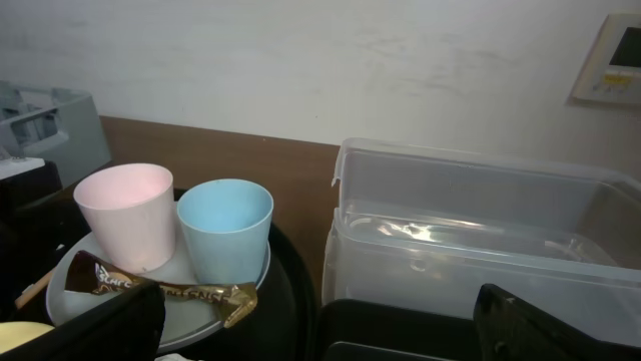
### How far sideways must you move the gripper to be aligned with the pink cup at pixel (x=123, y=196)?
Left by 18.8 cm.

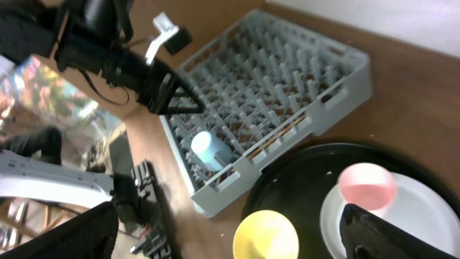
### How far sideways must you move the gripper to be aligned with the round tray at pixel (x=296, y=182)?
Right by 14.2 cm.

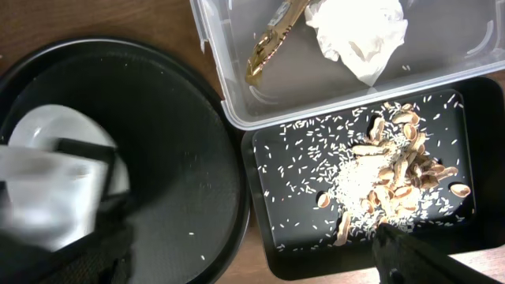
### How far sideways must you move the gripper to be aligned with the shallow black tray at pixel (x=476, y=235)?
Right by 26.8 cm.

